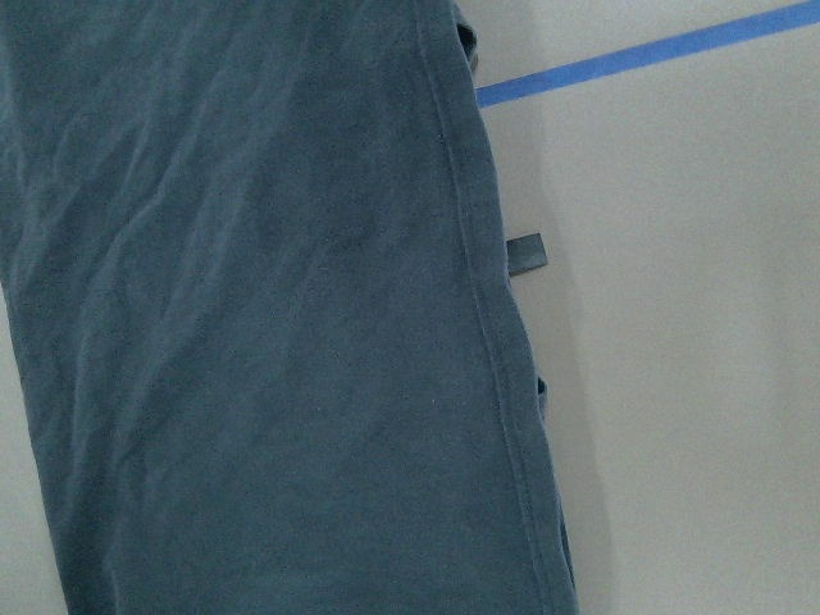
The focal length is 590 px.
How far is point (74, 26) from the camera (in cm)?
36.7
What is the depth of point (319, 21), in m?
0.32
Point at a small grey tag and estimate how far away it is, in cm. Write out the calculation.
Position in the image: (525, 253)
Endpoints: (509, 258), (545, 249)
Size in the image = sqrt((545 - 509)**2 + (258 - 249)**2) = 37 px
Real size ~ 1.8 cm
Distance from the camera = focal length * real size / size in the image = 590 * 1.8 / 37 = 28.7 cm
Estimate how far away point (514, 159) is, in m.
0.30
